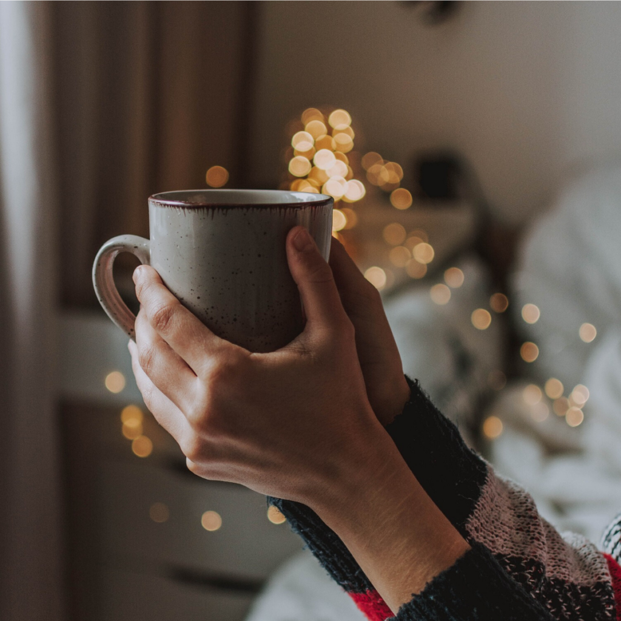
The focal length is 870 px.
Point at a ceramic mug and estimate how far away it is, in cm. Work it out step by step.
Pixel: (223, 260)
Opposite edges: (93, 269), (329, 253)
Size in pixels = sqrt((329 - 93)**2 + (269 - 253)**2) = 237 px
Real size ~ 11.5 cm
Distance = focal length * real size / size in pixels = 870 * 11.5 / 237 = 42.2 cm
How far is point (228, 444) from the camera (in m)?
0.403
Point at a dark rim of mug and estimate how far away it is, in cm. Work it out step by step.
Pixel: (195, 205)
Opposite edges: (149, 199), (333, 200)
Size in pixels = sqrt((333 - 149)**2 + (200 - 199)**2) = 184 px
Real size ~ 9.0 cm
Distance = focal length * real size / size in pixels = 870 * 9.0 / 184 = 42.6 cm
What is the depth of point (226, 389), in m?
0.394
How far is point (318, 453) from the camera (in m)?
0.403
